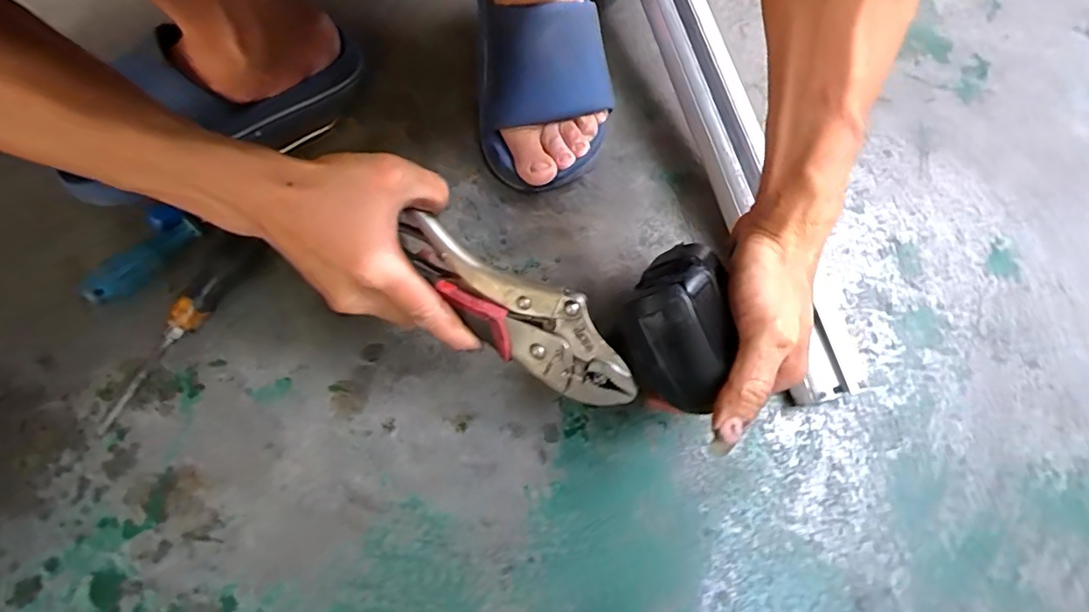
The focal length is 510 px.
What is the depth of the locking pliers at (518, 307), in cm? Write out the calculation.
Opposite edges: (399, 235), (638, 386)
Physical size across the view ≈ 17.5 cm
Size in the image = √((638 - 399)² + (386 - 235)²) = 283 px
Depth = focal length × physical size / size in the image = 510 × 17.5 / 283 = 31.5 cm
